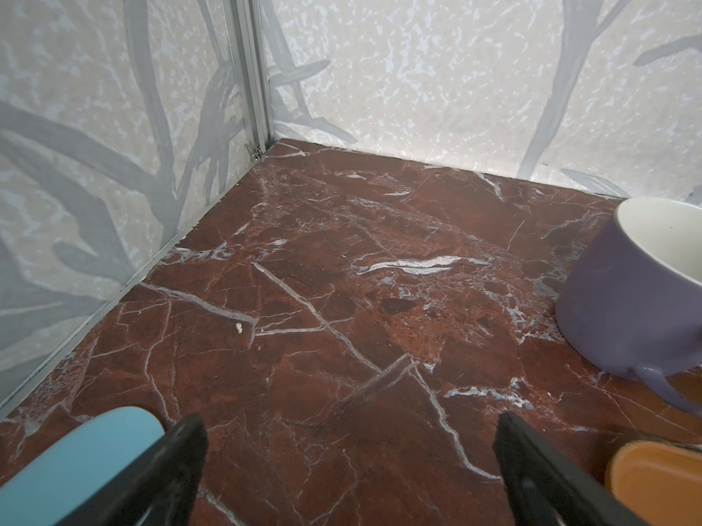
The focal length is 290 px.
1. Which is at less depth: point (363, 424) or point (90, 31)?
point (363, 424)
2. Which is at less depth: point (367, 94) or point (253, 244)?
point (253, 244)
3. Which is at less depth: point (580, 104) or point (44, 233)?
point (44, 233)
4. What's the distance between point (580, 104) and point (44, 233)?
548 millimetres
5. does the camera sit more than 92 millimetres from point (335, 435)
yes
6. How distant is point (90, 31) from point (335, 435)?
333 millimetres
7. Find the distance between point (363, 424) and point (253, 244).
177 millimetres
